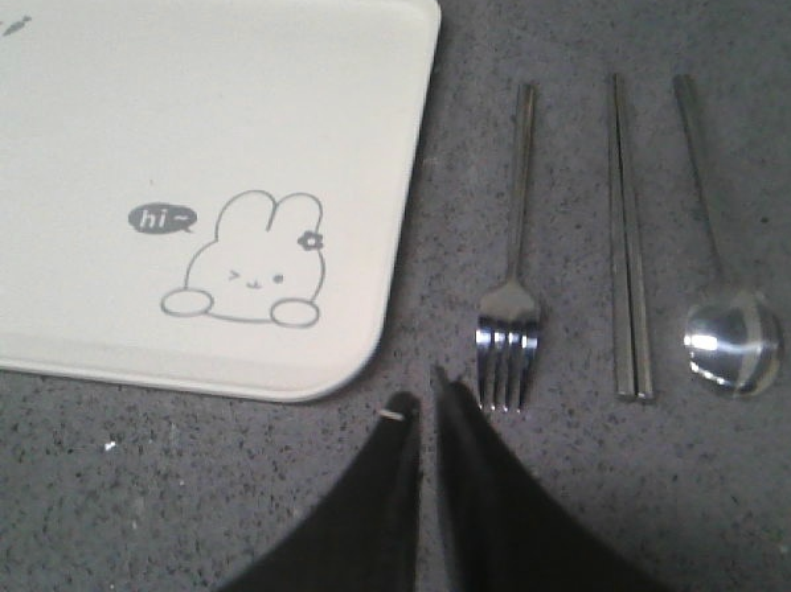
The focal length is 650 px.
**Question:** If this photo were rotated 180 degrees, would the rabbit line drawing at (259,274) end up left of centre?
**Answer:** no

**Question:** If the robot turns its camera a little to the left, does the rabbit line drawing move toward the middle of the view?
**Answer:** yes

